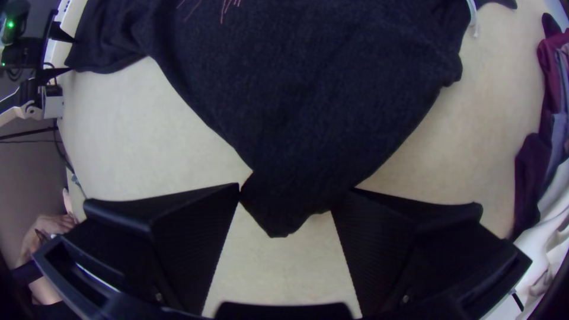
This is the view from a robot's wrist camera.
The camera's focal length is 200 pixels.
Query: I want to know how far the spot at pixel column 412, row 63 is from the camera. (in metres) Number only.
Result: 0.091
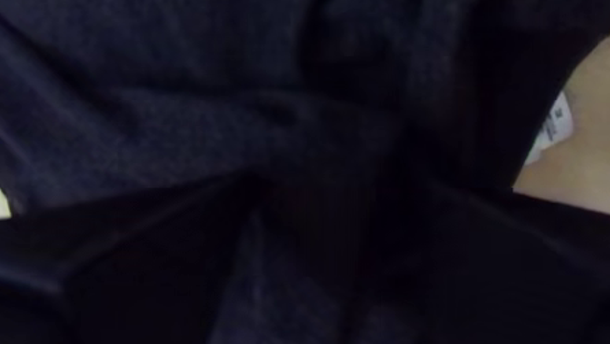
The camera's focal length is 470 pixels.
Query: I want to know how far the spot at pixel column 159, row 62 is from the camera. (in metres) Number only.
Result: 0.143
